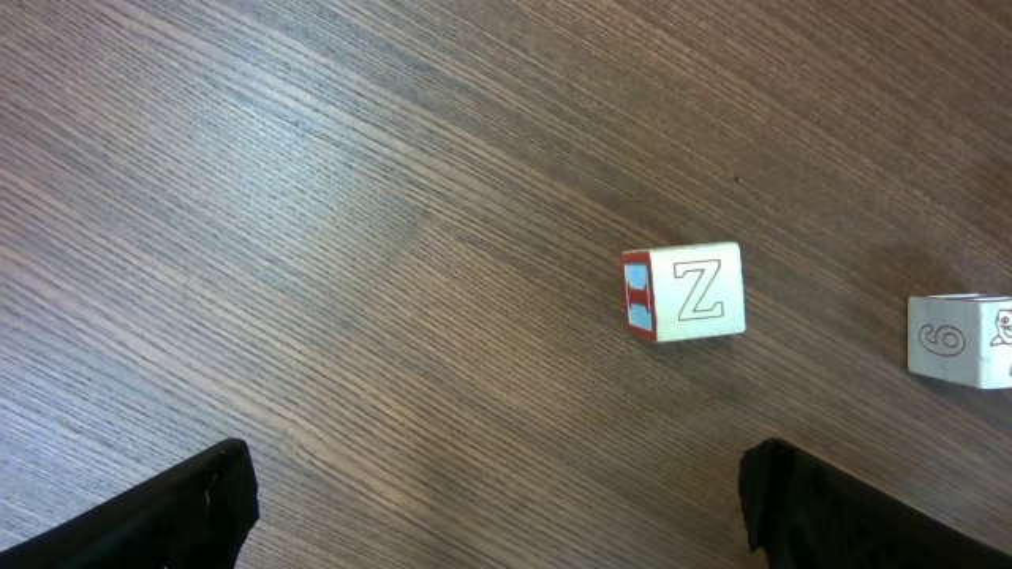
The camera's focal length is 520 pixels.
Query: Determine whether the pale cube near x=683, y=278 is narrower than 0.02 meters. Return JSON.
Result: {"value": false}
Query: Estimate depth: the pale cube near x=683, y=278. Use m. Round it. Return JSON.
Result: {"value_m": 0.16}
